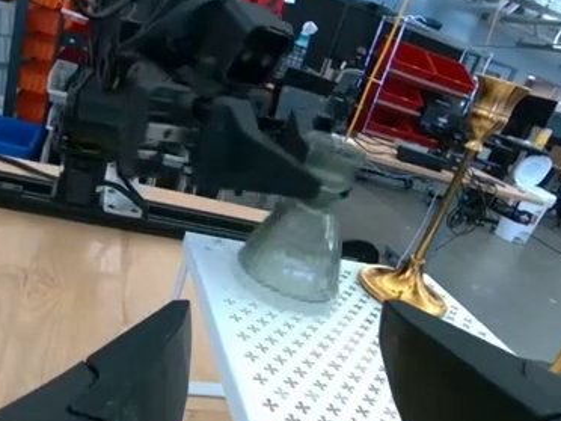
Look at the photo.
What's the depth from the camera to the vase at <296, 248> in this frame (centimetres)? 30.7
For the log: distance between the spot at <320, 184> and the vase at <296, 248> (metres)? 0.044
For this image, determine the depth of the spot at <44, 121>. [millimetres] 2397
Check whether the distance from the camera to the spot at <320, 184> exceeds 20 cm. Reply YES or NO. YES.
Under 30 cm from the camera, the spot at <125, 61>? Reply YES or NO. NO.
